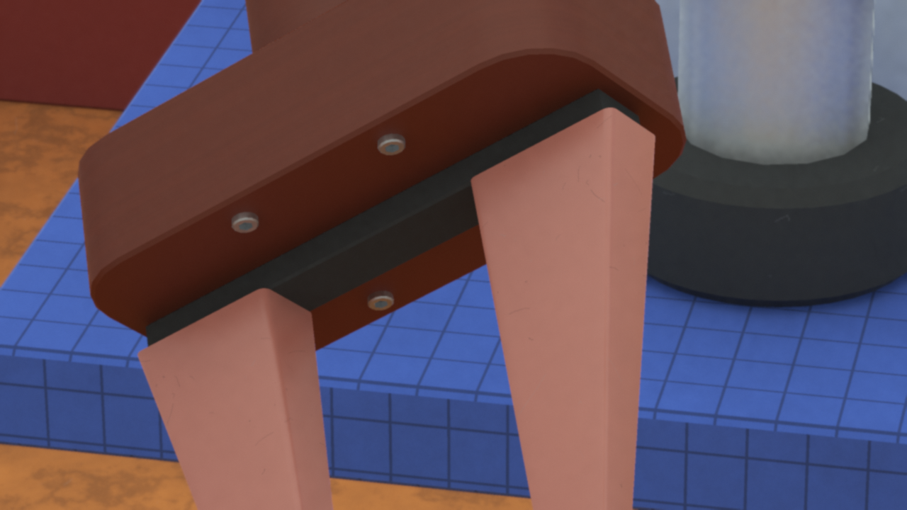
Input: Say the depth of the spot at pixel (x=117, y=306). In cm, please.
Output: around 75.9 centimeters
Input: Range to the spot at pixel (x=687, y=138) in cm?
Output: around 108.4 centimeters
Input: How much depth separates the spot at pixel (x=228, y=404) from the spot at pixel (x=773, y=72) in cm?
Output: around 31.4 centimeters
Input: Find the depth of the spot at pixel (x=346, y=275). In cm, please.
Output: around 74.9 centimeters
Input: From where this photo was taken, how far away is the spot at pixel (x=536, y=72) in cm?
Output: around 71.2 centimeters
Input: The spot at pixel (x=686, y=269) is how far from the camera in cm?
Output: around 107.2 centimeters
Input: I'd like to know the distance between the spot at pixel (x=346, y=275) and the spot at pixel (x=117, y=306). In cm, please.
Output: around 4.5 centimeters
